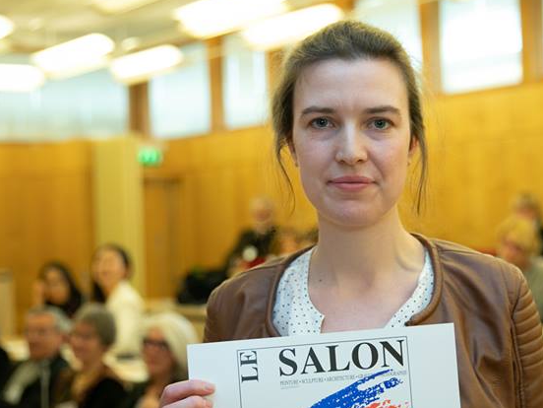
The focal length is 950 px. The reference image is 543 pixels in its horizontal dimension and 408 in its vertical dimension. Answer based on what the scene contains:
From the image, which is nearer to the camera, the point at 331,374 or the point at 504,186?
the point at 331,374

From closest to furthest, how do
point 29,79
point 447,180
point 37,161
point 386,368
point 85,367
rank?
point 386,368 < point 85,367 < point 29,79 < point 447,180 < point 37,161

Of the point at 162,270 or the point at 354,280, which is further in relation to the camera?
the point at 162,270

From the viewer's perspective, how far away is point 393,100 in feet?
4.46

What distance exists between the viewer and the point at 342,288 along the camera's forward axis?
4.66 feet

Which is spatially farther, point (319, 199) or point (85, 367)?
point (85, 367)

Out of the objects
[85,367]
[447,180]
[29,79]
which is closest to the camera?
[85,367]

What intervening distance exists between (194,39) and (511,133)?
16.8ft

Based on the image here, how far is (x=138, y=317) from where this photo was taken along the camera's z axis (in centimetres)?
736

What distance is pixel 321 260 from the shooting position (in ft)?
4.76

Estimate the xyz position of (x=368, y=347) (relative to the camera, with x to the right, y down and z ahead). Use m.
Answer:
(0.13, 0.20, 1.31)

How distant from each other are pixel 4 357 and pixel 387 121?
15.8ft

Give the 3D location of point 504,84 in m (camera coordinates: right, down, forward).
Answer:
(2.42, -1.24, 9.83)

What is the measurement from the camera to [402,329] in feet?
4.27

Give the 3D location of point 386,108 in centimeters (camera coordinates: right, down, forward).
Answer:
(16, -13, 135)

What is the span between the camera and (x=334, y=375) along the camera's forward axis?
4.27 ft

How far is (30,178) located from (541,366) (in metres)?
12.6

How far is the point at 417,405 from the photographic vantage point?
129 centimetres

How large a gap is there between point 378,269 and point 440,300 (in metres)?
0.11

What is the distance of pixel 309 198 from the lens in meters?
1.38

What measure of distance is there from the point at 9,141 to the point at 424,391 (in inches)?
502

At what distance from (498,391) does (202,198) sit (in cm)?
1263

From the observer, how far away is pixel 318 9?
24.8 feet
